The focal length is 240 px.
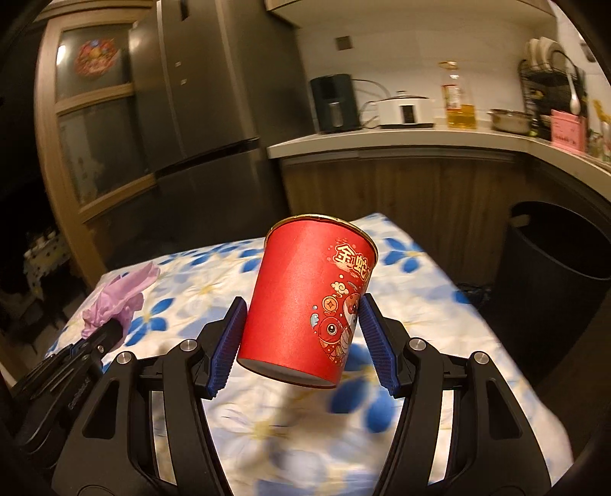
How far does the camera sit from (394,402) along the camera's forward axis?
151mm

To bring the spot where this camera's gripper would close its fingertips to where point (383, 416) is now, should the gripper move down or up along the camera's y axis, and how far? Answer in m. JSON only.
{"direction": "down", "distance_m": 0.105}

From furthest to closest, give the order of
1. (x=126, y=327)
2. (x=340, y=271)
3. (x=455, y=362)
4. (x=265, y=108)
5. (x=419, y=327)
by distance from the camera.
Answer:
1. (x=265, y=108)
2. (x=419, y=327)
3. (x=126, y=327)
4. (x=340, y=271)
5. (x=455, y=362)

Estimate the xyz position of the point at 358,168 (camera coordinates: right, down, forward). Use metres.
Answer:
(0.200, -0.268, 0.795)

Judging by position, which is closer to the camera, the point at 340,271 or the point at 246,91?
the point at 340,271

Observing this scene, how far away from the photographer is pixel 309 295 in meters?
0.101

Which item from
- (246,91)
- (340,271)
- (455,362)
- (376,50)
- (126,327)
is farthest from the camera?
(376,50)

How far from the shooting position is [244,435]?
0.472 feet

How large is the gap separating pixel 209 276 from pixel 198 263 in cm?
6.7

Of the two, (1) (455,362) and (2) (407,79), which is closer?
(1) (455,362)

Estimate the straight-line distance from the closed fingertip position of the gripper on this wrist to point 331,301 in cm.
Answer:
3.2

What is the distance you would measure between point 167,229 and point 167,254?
0.161 metres

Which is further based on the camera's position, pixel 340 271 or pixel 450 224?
pixel 450 224

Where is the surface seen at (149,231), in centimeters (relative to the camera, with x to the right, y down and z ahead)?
(-91.2, -6.7, 117.5)

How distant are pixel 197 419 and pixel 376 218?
49.4cm

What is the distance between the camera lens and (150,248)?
3.907ft

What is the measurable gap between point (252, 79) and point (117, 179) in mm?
918

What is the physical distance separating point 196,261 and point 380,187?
2.159 feet

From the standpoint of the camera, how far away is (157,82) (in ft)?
2.449

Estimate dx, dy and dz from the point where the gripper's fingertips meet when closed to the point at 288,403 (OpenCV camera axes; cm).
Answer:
(-1.4, 10.4, 3.9)

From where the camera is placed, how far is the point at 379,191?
80.5cm

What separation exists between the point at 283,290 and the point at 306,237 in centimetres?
3.0

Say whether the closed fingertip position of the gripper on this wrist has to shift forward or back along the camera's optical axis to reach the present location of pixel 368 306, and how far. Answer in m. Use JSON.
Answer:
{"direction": "back", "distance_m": 0.027}

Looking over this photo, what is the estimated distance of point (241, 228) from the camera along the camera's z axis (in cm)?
98.1

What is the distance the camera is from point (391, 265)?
333 mm

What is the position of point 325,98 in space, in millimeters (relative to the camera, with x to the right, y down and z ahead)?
(111, -696, 964)

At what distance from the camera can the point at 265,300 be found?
0.343 ft
